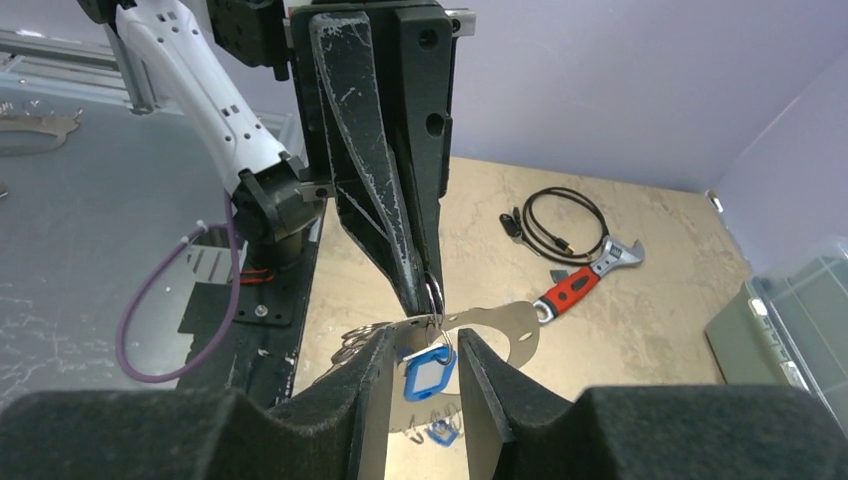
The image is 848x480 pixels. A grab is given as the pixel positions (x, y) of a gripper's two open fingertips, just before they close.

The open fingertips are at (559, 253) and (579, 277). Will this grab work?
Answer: No

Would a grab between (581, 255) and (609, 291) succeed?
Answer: Yes

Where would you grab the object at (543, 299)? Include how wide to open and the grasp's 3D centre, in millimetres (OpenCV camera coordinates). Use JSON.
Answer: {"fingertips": [[581, 263], [604, 287]], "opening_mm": 47, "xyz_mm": [238, 44, 643]}

